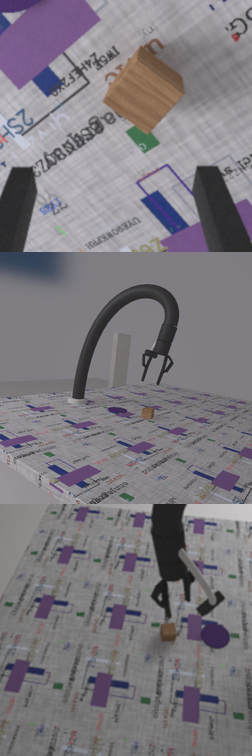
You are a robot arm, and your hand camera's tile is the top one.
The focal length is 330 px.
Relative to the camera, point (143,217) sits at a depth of 32 centimetres.
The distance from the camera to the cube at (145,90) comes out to 22 centimetres.
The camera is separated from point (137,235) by 33 centimetres.
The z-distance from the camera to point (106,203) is 32 centimetres.
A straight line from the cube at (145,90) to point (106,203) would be 14 centimetres long.
